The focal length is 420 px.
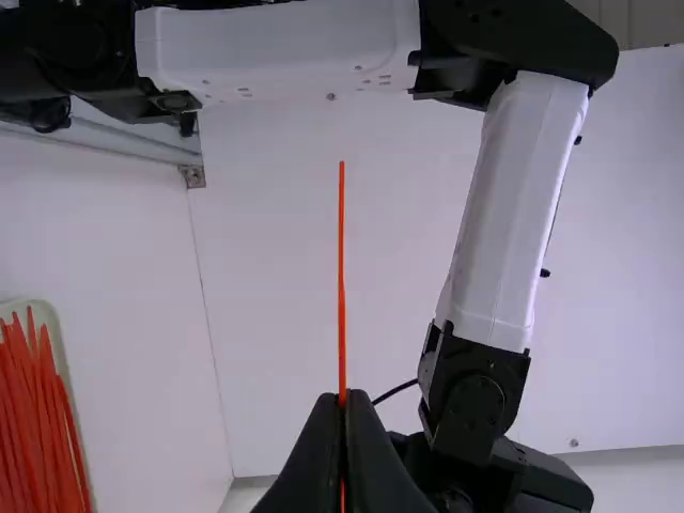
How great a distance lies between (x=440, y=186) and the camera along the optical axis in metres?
0.79

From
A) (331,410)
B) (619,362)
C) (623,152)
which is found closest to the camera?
(331,410)

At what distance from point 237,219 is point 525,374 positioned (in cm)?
65.2

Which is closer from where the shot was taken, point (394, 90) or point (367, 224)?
point (394, 90)

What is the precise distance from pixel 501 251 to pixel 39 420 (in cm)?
44.2

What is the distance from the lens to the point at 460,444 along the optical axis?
0.26m

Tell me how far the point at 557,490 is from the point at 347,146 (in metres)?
0.64

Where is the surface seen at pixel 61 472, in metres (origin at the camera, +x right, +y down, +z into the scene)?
(-0.280, 0.210, 0.412)

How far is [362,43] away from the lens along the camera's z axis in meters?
0.28

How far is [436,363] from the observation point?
26.8cm

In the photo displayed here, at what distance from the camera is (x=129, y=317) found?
1.881 feet

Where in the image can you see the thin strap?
(341, 278)

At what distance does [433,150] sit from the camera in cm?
77.8

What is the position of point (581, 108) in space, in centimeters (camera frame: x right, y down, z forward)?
(15.1, -9.7, 26.4)

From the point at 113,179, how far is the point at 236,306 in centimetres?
34.8

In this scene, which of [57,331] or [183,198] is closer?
[57,331]

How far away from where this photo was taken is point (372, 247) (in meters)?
0.81

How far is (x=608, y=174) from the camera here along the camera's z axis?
2.525 feet
